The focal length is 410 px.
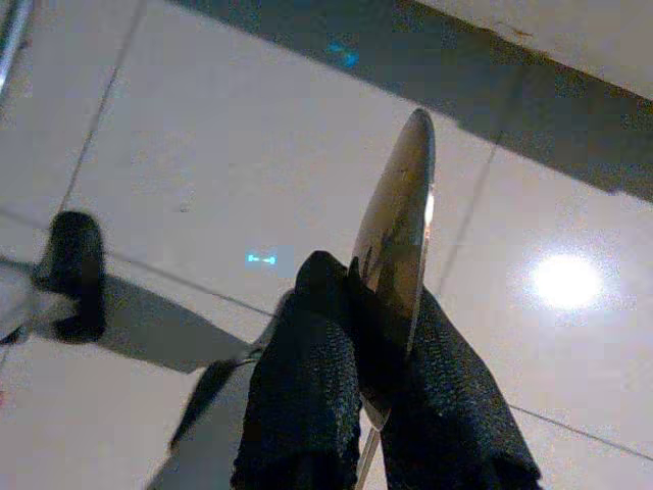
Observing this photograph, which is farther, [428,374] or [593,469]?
[593,469]

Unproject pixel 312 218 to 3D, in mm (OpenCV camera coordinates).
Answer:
(-17, -29, 588)

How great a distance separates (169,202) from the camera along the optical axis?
0.591m

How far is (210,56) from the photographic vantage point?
23.32 inches

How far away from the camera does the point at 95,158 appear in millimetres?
591

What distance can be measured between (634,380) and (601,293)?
13.8cm

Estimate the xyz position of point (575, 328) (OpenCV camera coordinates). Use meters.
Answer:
(0.377, 0.134, 0.608)

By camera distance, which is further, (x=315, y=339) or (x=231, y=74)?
(x=231, y=74)

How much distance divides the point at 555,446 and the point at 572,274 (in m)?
0.256

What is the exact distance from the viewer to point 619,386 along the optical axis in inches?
23.93

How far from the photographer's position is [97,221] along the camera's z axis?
1.973 feet

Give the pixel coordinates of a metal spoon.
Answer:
(400,218)

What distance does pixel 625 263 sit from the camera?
61.7 cm

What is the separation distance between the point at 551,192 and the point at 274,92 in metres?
0.437

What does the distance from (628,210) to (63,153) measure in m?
0.845

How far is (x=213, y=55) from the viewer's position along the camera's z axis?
0.593 meters

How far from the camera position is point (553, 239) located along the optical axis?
60.9 centimetres
